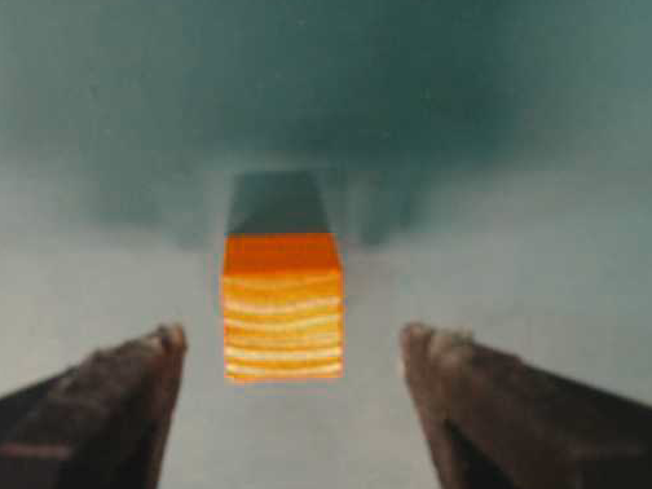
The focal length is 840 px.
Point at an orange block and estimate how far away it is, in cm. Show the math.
Position in the image: (281, 278)
Endpoints: (281, 235), (284, 380)
Size in the image = √((284 - 281)² + (380 - 235)²) = 145 px
Physical size ≈ 3.2 cm
Depth = focal length × physical size / size in the image = 840 × 3.2 / 145 = 18.5 cm
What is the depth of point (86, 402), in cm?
10.8
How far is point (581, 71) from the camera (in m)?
0.169
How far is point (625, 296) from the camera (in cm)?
19.3
